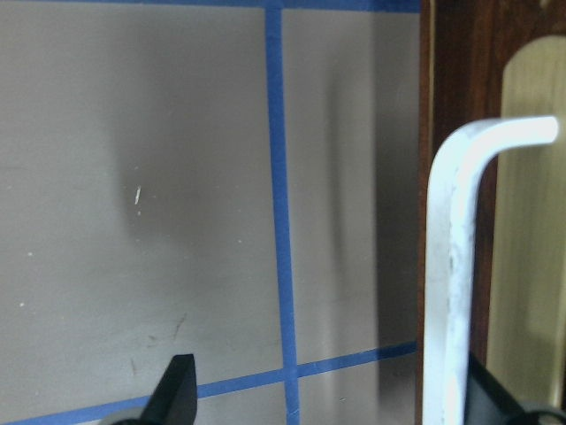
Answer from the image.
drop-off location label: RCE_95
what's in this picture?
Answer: A wrist-camera view of a white curved handle beside a brown wood-look edge, over a grey surface marked with blue lines, with dark gripper parts at the bottom.
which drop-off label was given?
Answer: The drop-off label is RCE_95.
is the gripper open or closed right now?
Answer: It looks open, with its two dark fingers spread apart.
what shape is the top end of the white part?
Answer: It curves over to the right like a hook.
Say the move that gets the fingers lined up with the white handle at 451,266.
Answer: right 36 millimetres, up 47 millimetres
